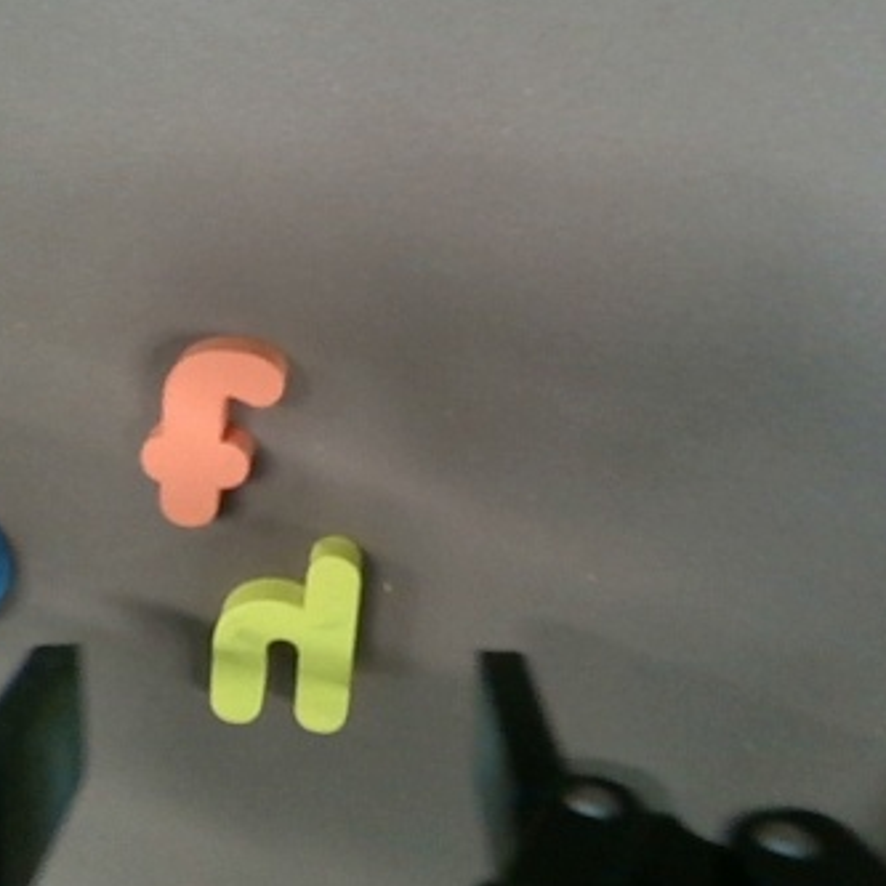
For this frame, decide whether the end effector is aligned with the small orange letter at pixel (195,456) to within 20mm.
No.
